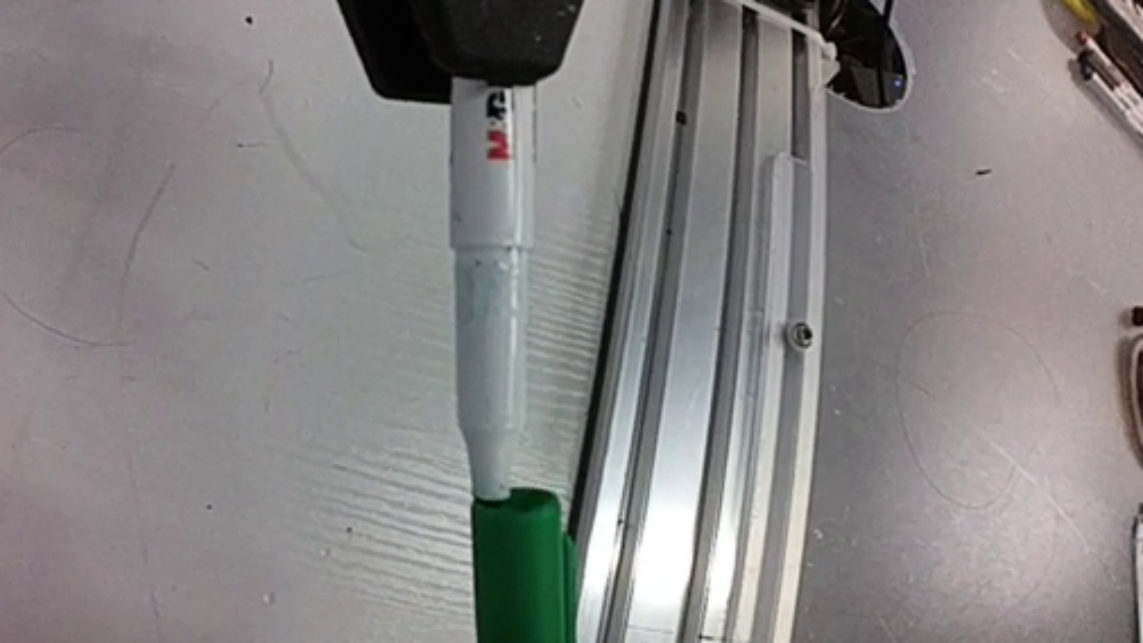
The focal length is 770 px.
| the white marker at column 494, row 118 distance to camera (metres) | 0.084 |
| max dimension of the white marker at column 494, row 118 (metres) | 0.048 |
